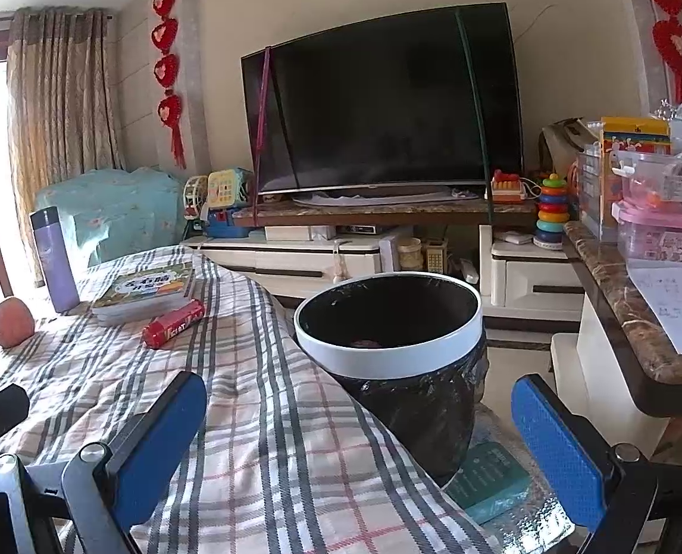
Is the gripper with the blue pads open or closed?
Open
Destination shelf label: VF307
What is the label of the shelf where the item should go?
The destination shelf label is VF307.
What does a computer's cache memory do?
It keeps frequently used data close to the processor so it can be reached faster.
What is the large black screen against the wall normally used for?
It is normally used for watching shows, films and other video.
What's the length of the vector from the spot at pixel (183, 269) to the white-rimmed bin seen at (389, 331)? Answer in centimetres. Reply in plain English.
Straight-line distance, the spot at pixel (183, 269) to the white-rimmed bin seen at (389, 331): 37.9 cm.
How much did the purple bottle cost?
Can't tell from the photo
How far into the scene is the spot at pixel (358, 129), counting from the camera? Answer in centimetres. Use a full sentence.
In this image, the depth of the spot at pixel (358, 129) is roughly 137.0 cm.
